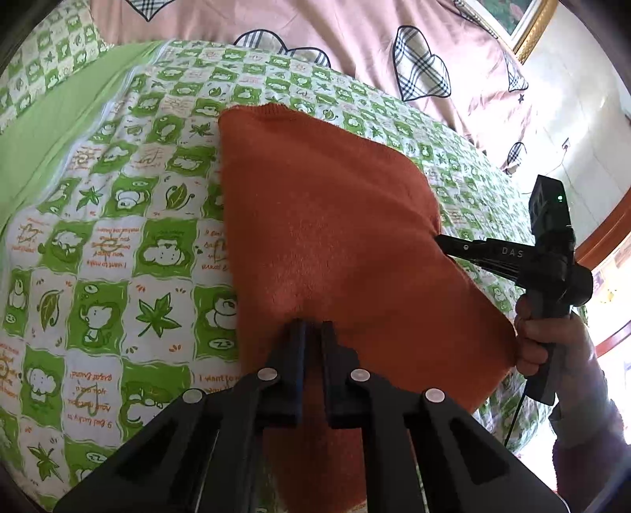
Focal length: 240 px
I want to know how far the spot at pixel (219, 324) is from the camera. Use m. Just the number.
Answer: 0.130
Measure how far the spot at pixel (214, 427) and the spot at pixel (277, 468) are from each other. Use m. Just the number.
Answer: 0.054
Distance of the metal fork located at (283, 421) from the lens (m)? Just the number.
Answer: Not in the image
